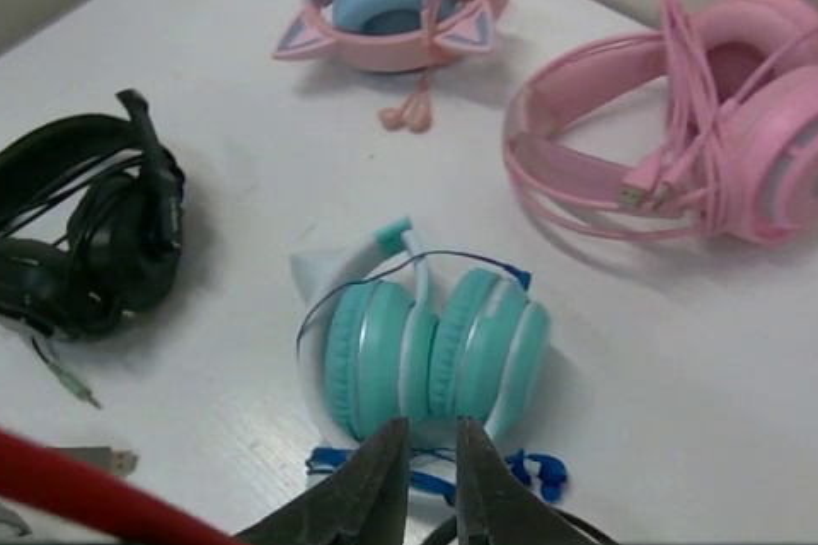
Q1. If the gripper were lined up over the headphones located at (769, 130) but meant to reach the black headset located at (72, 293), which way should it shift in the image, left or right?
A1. left

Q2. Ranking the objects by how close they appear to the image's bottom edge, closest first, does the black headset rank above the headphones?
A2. yes

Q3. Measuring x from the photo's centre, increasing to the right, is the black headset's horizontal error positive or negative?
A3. negative

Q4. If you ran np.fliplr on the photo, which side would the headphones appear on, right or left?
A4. left

